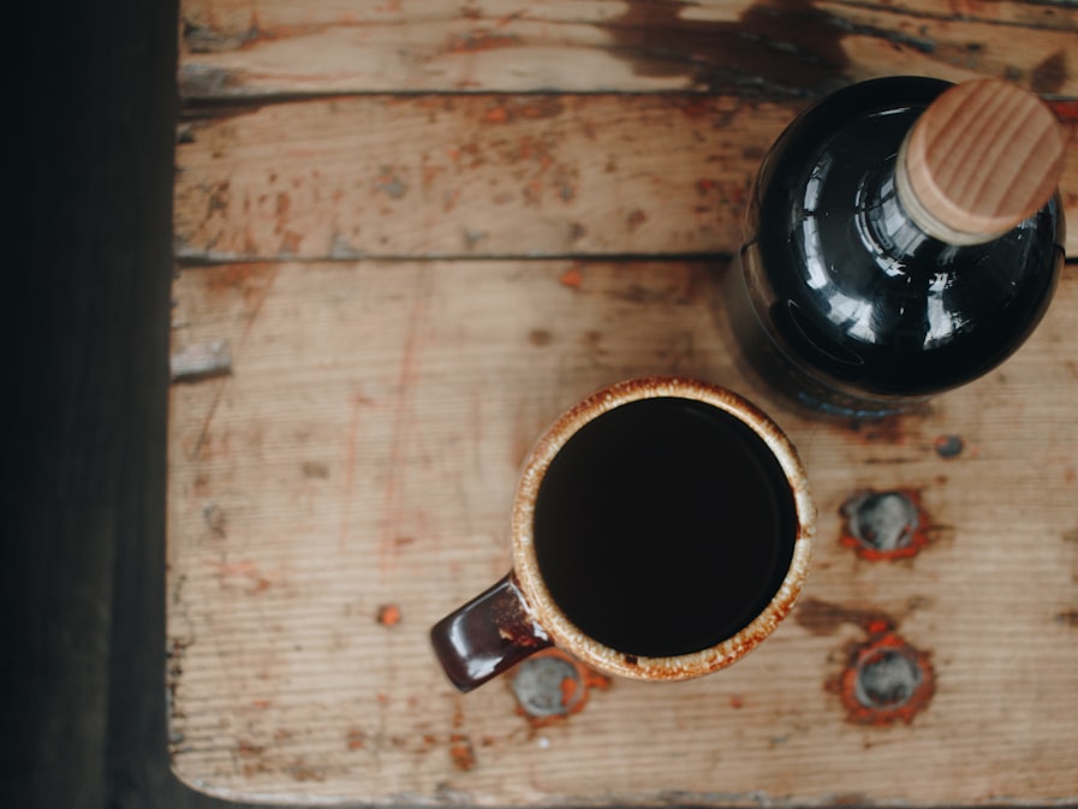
Prompt: the ceramic mug, width
Response: The ceramic mug measures 8.8 centimeters across.

Prompt: open gripper how much for the dark glass bottle?
Response: A grasp on the dark glass bottle requires a jaw opening of about 8.0 centimeters.

Prompt: Give your best guess for how wide the wooden bottle cap is.
Response: The true width of the wooden bottle cap is 3.7 centimeters.

